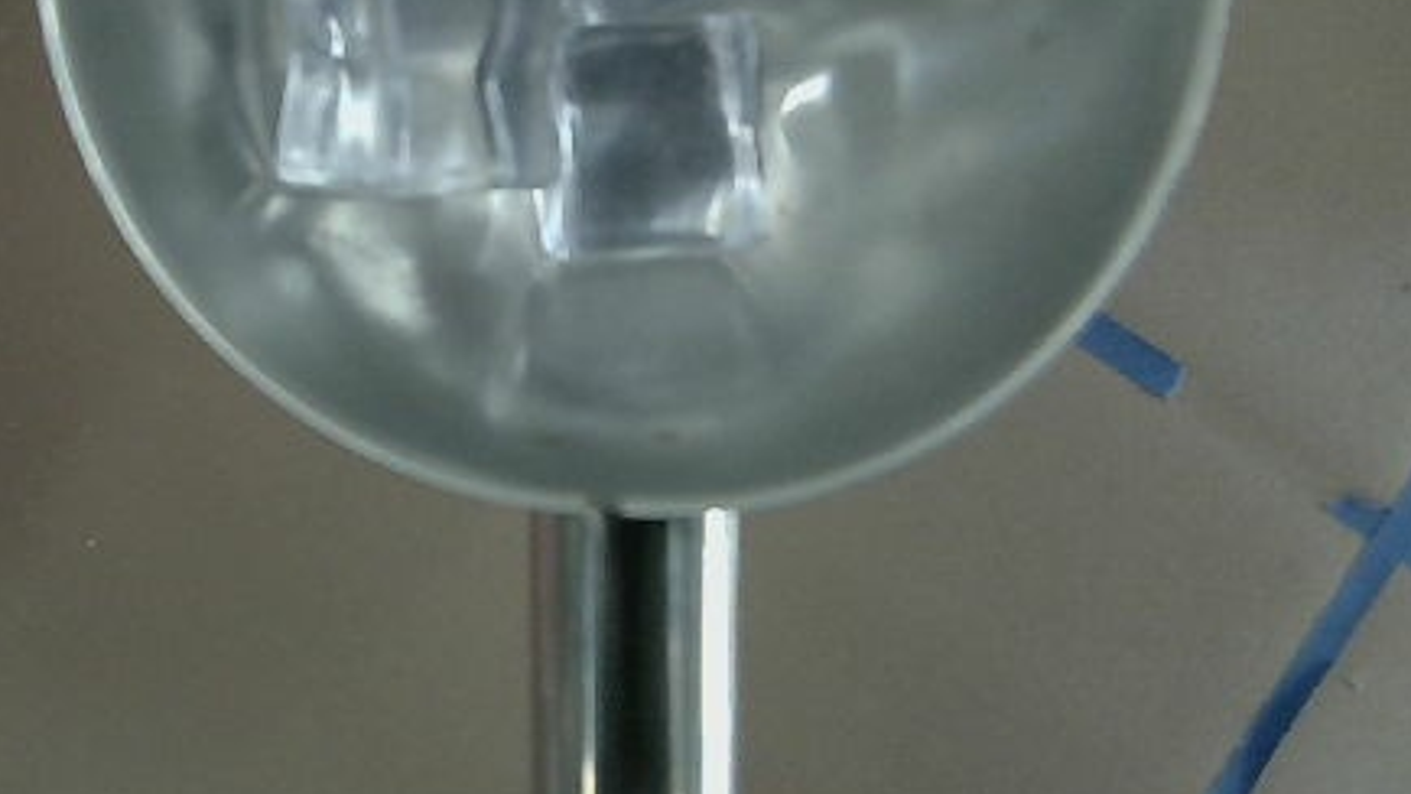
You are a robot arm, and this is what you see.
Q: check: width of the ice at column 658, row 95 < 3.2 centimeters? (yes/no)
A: yes
